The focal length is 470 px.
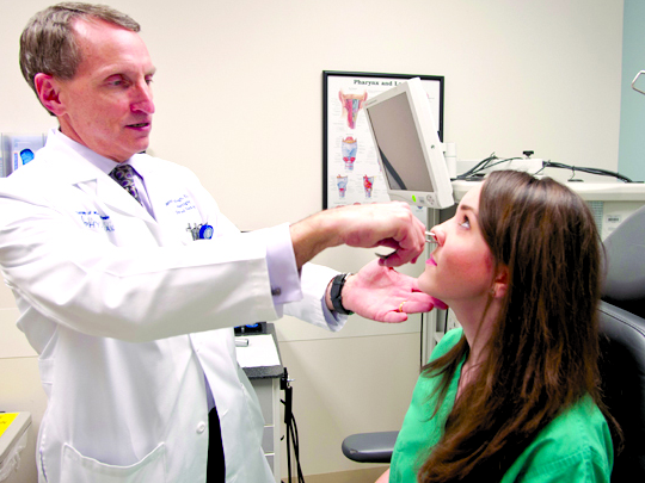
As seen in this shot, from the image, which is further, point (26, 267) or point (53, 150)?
point (53, 150)

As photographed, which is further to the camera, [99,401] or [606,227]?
[606,227]

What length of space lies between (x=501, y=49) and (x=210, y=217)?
6.15 ft

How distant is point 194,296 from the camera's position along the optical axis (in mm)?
714

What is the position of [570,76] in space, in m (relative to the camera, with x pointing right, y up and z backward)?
(1.32, 0.88, -2.53)

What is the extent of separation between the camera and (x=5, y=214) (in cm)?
81

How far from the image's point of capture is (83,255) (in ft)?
2.40

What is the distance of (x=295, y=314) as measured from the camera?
123 cm

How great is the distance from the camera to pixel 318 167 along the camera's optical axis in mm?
2328

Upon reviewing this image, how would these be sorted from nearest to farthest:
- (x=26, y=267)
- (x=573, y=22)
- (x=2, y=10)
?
1. (x=26, y=267)
2. (x=2, y=10)
3. (x=573, y=22)

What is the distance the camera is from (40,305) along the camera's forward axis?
2.62 feet

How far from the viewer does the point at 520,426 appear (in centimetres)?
83

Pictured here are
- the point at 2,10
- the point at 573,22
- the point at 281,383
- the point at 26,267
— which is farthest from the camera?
the point at 573,22

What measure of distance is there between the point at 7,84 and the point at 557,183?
2.16m

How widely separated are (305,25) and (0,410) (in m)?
2.25

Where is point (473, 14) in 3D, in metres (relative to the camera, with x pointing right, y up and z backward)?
(0.76, 1.14, -2.38)

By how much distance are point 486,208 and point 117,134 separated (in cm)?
80

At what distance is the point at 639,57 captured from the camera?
2431 millimetres

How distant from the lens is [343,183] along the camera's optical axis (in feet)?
7.70

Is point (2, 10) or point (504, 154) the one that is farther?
point (504, 154)

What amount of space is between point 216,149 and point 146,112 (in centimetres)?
118

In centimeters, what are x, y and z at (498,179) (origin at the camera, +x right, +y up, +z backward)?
(36, 13, -96)

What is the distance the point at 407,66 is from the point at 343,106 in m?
0.39
